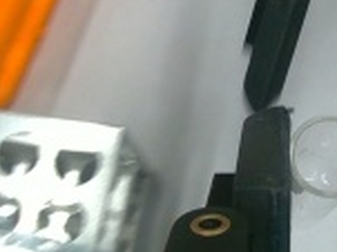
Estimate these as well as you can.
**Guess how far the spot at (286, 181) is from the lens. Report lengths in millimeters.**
about 78 millimetres

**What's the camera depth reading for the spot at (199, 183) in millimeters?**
about 271 millimetres

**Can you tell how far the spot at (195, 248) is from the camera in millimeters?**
about 68 millimetres

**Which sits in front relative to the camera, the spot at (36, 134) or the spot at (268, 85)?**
the spot at (268, 85)

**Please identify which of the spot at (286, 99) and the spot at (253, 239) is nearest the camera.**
the spot at (253, 239)

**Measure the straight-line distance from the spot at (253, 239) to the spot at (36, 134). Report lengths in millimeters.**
about 149 millimetres

